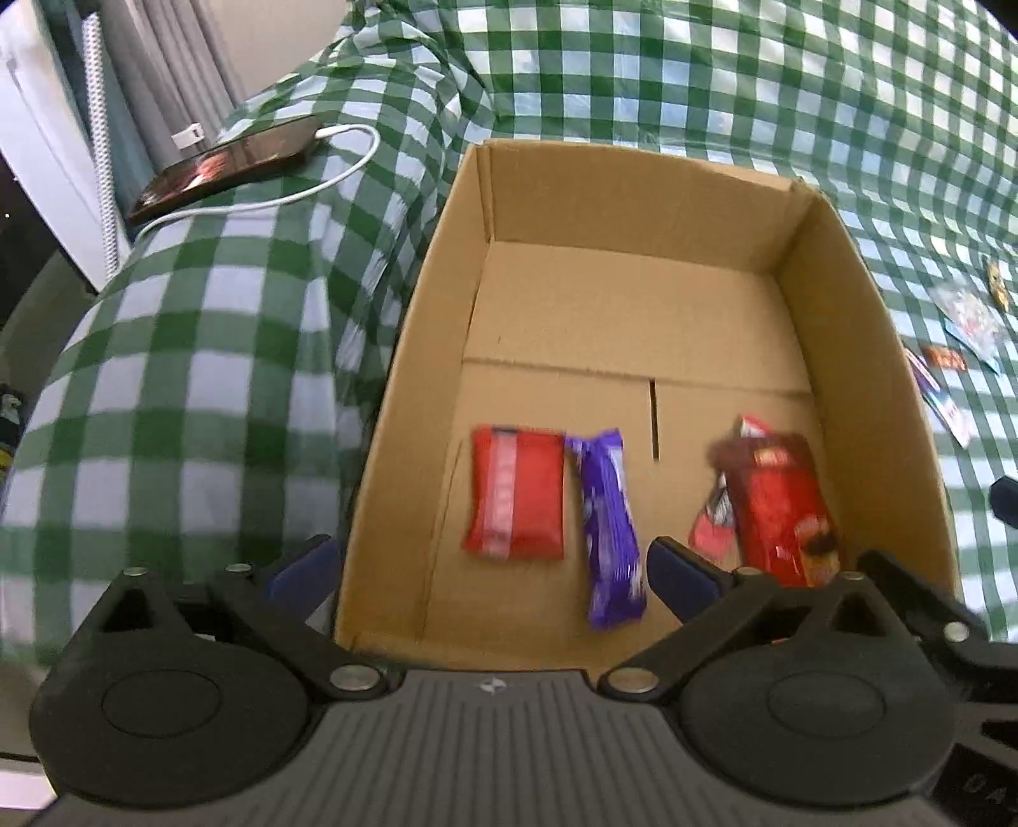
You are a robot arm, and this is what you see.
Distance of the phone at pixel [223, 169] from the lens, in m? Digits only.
0.26
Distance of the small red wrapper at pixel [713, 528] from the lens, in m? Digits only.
0.26
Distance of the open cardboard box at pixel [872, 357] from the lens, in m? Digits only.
0.23
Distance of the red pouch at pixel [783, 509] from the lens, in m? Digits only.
0.25
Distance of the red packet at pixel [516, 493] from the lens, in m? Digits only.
0.27
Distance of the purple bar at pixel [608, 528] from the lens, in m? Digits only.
0.24
